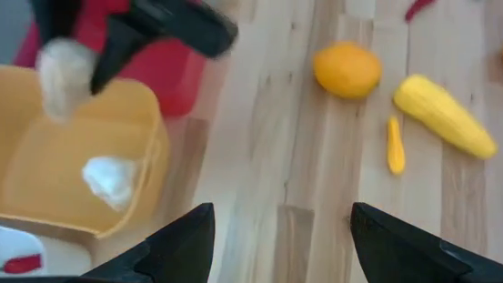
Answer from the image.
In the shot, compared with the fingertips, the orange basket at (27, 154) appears higher.
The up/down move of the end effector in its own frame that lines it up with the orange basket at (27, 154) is 47 mm down.
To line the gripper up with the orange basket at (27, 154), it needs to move 277 mm left.
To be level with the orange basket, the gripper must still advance 228 mm.
